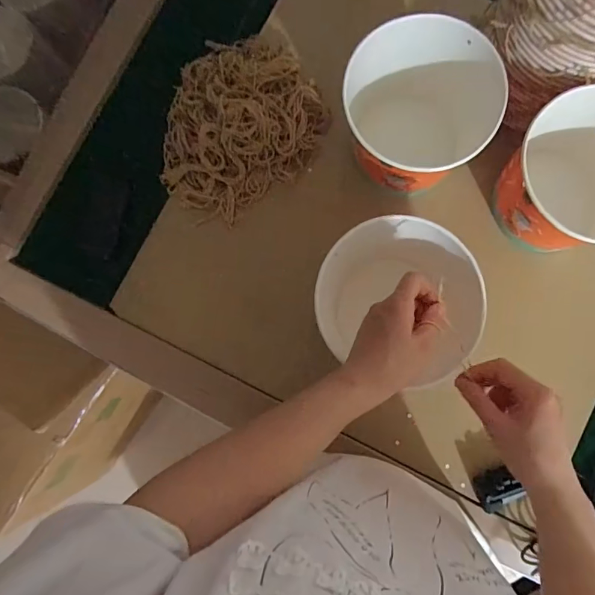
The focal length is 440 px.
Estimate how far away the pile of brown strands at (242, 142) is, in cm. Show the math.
Edge pixels: (232, 43), (232, 223)
True size ≈ 21.9 cm
Apparent size = 223 − 43 = 180 px
Depth = focal length × true size / apparent size = 440 × 21.9 / 180 = 53.5 cm
